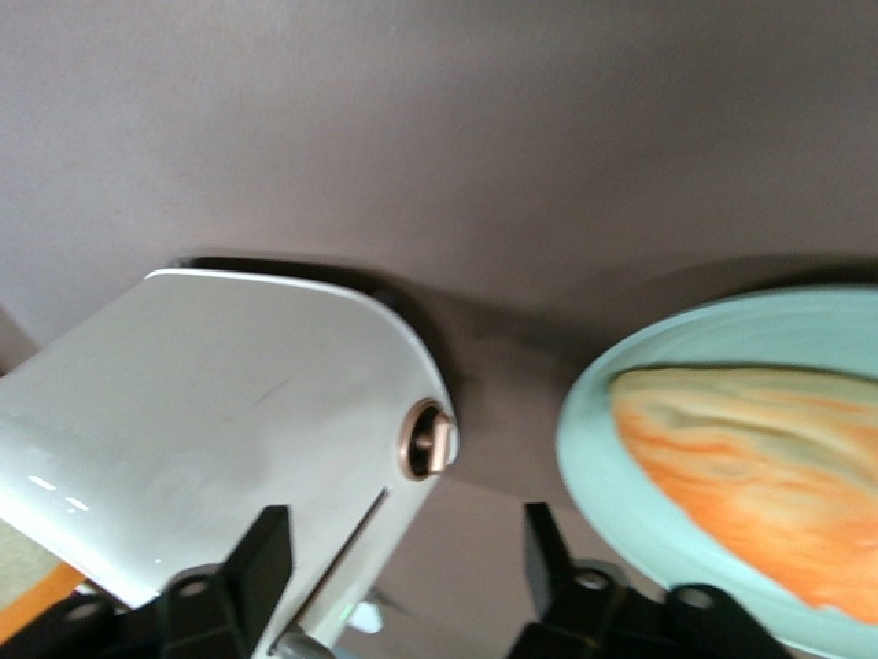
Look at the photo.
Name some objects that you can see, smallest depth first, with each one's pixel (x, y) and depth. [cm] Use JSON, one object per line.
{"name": "light blue plate", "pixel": [833, 328], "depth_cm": 16.9}
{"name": "folded flatbread", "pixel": [779, 466], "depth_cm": 17.1}
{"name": "orange object", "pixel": [63, 580], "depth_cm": 20.2}

